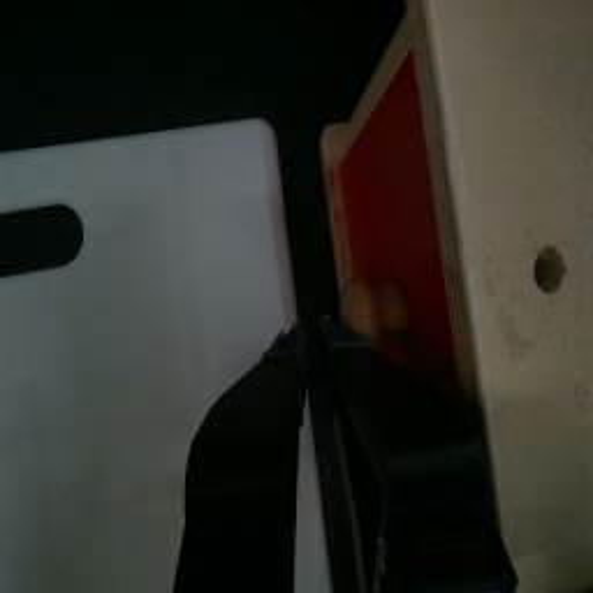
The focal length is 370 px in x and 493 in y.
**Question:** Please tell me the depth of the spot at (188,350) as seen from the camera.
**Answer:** Roughly 178 mm.

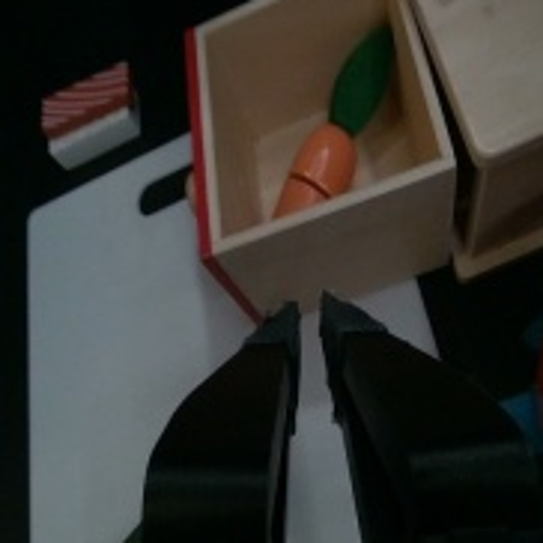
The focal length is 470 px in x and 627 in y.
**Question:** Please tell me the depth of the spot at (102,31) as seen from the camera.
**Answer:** Roughly 451 mm.

